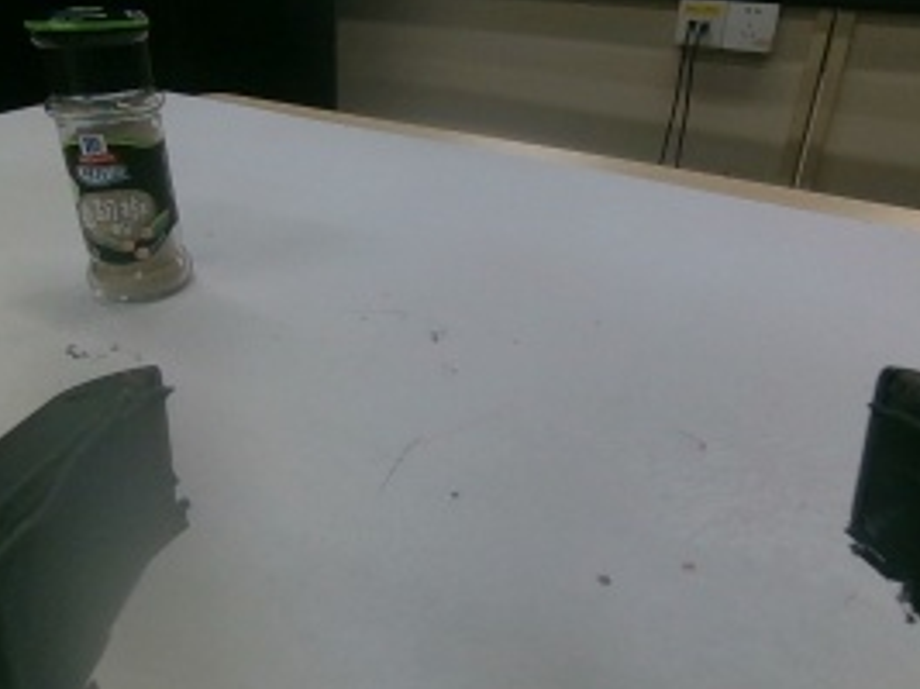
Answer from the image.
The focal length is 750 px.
Prompt: How wide is the dark label, for grasping purposes?
Response: 34 mm

Prompt: Estimate the distance from the camera to the black lid.
Response: 261 mm

Prompt: Estimate how far from the lens the spice jar is.
Response: 271 mm

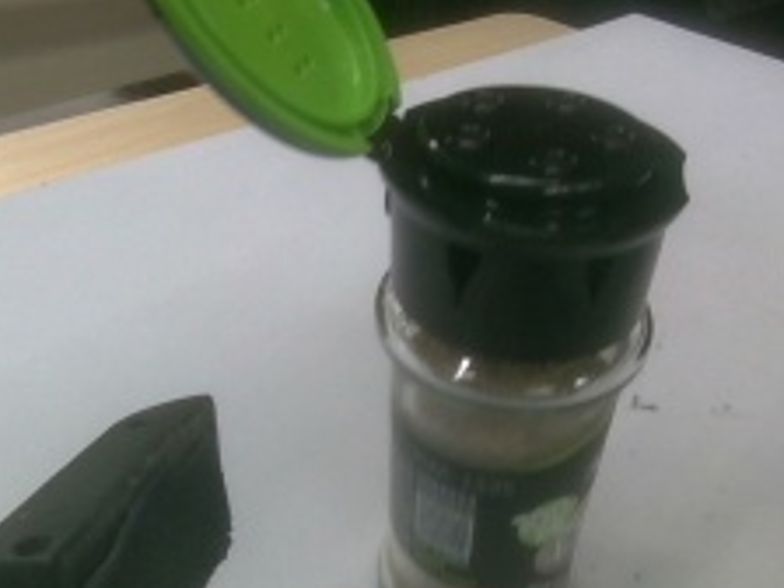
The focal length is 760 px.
Prompt: How wide is the black lid, for grasping purposes?
Response: 35 mm

Prompt: Estimate the distance from the camera to the black lid.
Response: 91 mm

Prompt: Estimate how far from the lens the dark label is.
Response: 125 mm

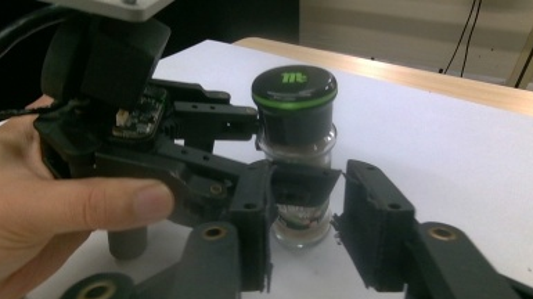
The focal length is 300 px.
Prompt: Estimate the distance from the camera to the black lid.
Response: 136 mm

